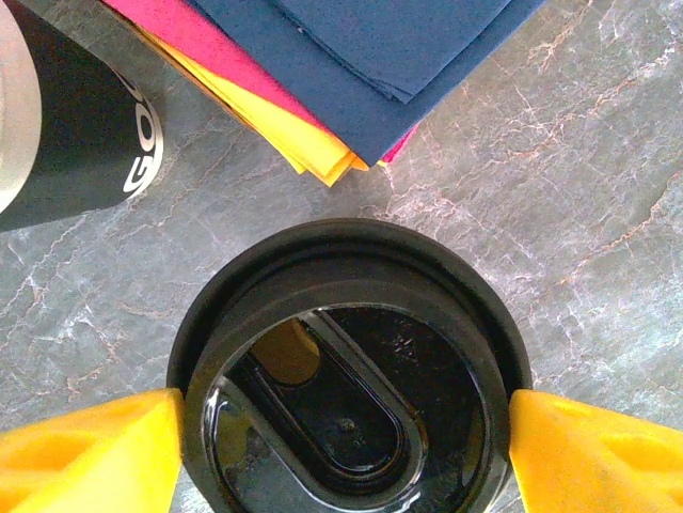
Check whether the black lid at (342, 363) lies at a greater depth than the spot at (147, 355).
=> Nope.
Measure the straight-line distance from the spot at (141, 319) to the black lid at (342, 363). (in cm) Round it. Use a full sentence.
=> distance from the spot at (141, 319) to the black lid at (342, 363) is roughly 16 cm
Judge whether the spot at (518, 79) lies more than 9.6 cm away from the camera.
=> Yep.
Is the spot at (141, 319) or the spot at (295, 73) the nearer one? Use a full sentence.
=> Between the spot at (141, 319) and the spot at (295, 73), the one more in the foreground is the spot at (295, 73).
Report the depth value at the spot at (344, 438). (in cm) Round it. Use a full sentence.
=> The distance from the camera to the spot at (344, 438) comes out to 10 cm.
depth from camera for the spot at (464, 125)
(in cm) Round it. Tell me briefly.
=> The camera depth at the spot at (464, 125) is 20 cm.
